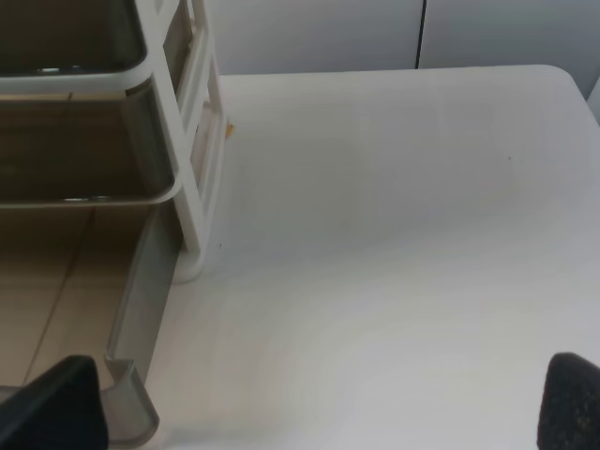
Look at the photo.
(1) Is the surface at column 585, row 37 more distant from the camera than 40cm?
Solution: Yes
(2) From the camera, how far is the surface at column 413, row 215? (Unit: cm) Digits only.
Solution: 50.5
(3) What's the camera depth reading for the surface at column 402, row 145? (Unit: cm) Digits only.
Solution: 56.5
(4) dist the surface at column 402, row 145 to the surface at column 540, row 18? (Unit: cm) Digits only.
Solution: 28.1
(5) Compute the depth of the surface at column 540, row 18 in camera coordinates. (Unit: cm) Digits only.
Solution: 69.1
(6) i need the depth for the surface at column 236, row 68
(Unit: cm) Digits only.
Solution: 74.5
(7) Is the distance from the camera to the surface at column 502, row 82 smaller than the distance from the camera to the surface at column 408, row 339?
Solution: No
